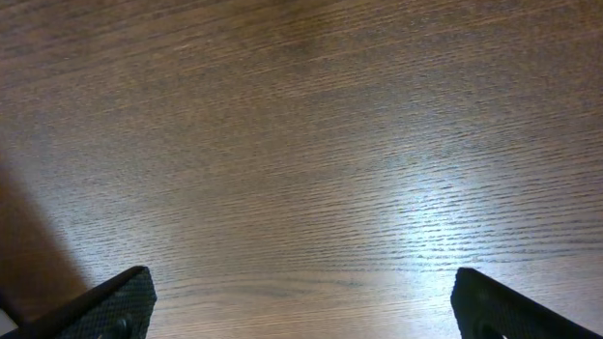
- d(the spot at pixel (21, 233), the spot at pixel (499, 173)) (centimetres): 29.0
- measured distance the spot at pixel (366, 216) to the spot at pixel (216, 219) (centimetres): 8.9
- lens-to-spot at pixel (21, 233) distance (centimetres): 19.7
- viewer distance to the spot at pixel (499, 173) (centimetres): 16.9
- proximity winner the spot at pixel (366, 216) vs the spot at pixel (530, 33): spot at pixel (530, 33)
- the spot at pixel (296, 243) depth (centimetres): 19.5
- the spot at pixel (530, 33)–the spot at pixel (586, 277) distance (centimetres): 16.7
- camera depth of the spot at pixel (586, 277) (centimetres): 20.2
